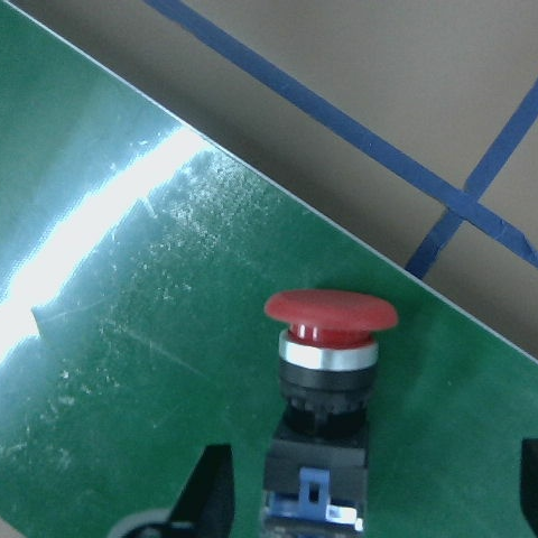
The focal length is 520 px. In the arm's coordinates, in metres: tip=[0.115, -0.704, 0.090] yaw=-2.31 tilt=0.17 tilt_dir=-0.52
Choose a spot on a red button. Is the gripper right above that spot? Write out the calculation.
Red button: pixel (326, 318)
Going straight down, the gripper lands at: (373, 456)
Gap right in the image ≈ -0.014 m
Gap up in the image ≈ 0.043 m
Image right, in the arm's axes = (cos(yaw), sin(yaw)) = (cos(-2.31), sin(-2.31)) = (-0.674, -0.739)
Image up, in the arm's axes = (-sin(yaw), cos(yaw)) = (0.739, -0.674)
Move = gap right × image right + gap up × image up = -0.014 × (-0.674, -0.739) + 0.043 × (0.739, -0.674) = (0.041, -0.019) m
Target = tip + move = (0.115, -0.704) + (0.041, -0.019) = (0.156, -0.723) m
Length of the move = √(0.041² + (-0.019)²) = 0.045 m
Lined up (within 0.02 m)? 0.045 ≥ 0.02, so no
